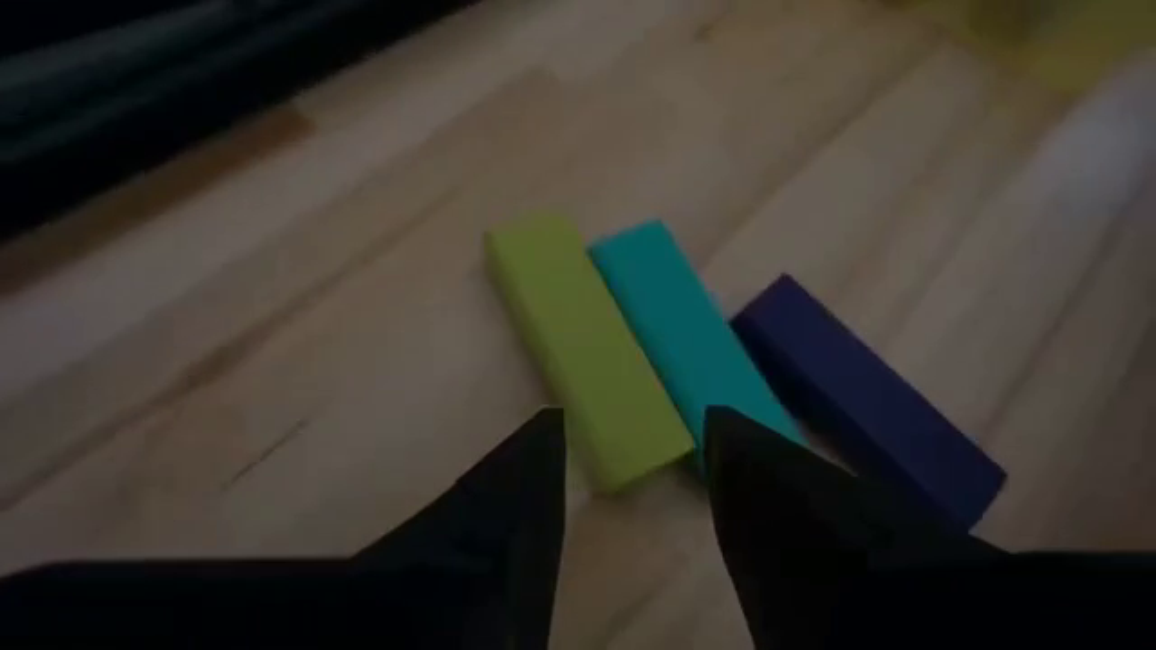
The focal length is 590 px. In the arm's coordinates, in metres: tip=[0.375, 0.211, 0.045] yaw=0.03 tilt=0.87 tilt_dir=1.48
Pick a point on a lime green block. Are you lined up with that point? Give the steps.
Lime green block: pixel (627, 434)
Spot straight below the gripper: (607, 475)
Gap right in the picture ≈ 0.005 m
Gap up in the picture ≈ 0.010 m
Picture right, in the arm's axes = (cos(yaw), sin(yaw)) = (cos(0.03), sin(0.03)) = (1.000, 0.030)
Picture up, in the arm's axes = (-sin(yaw), cos(yaw)) = (-0.030, 1.000)
Move = gap right × picture right + gap up × picture up = 0.005 × (1.000, 0.030) + 0.010 × (-0.030, 1.000) = (0.005, 0.010) m
Goal = tip + move = (0.375, 0.211) + (0.005, 0.010) = (0.380, 0.221) m
Length of the move = √(0.005² + 0.010²) = 0.011 m
Lined up (within 0.02 m)? 0.011 < 0.02, so yes
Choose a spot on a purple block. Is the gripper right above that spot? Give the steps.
Purple block: pixel (837, 385)
Spot straight below the gripper: (607, 475)
Gap right in the picture ≈ 0.061 m
Gap up in the picture ≈ 0.025 m
Picture right, in the arm's axes = (cos(yaw), sin(yaw)) = (cos(0.03), sin(0.03)) = (1.000, 0.030)
Picture up, in the arm's axes = (-sin(yaw), cos(yaw)) = (-0.030, 1.000)
Move = gap right × picture right + gap up × picture up = 0.061 × (1.000, 0.030) + 0.025 × (-0.030, 1.000) = (0.060, 0.027) m
Goal = tip + move = (0.375, 0.211) + (0.060, 0.027) = (0.435, 0.238) m
Length of the move = √(0.060² + 0.027²) = 0.066 m
Lined up (within 0.02 m)? 0.066 ≥ 0.02, so no
